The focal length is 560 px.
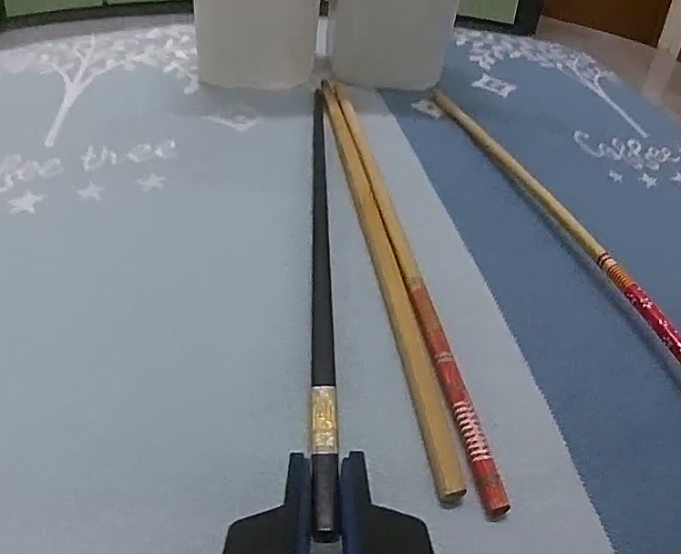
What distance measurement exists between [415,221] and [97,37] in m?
0.279

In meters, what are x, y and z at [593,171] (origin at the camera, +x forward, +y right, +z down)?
(0.272, 0.134, -0.058)

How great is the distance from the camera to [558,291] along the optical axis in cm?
19.9

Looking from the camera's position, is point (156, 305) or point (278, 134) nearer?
point (156, 305)

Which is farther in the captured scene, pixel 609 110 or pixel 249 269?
pixel 609 110

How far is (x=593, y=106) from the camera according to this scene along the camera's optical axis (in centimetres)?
33.7

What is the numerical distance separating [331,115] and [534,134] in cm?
11.3

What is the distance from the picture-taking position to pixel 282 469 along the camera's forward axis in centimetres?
13.9

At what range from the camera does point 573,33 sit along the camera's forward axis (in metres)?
2.288

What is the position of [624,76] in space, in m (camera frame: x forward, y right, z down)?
(1.955, 1.143, -0.830)

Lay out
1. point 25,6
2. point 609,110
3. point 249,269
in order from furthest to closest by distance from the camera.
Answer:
point 25,6 → point 609,110 → point 249,269

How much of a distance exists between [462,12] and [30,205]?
2.071 metres

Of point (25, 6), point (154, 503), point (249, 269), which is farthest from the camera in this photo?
point (25, 6)

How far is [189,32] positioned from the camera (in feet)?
1.155

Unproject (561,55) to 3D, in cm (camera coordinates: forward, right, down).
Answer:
(40.3, 17.8, -18.1)

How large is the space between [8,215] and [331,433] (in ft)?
0.539

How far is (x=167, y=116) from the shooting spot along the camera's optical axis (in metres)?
0.266

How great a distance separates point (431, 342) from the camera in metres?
0.170

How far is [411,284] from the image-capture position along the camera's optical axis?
0.187 metres

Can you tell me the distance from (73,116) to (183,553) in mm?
235

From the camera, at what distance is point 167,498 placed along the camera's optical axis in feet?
0.424

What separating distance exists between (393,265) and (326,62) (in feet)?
0.602

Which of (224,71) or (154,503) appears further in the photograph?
(224,71)
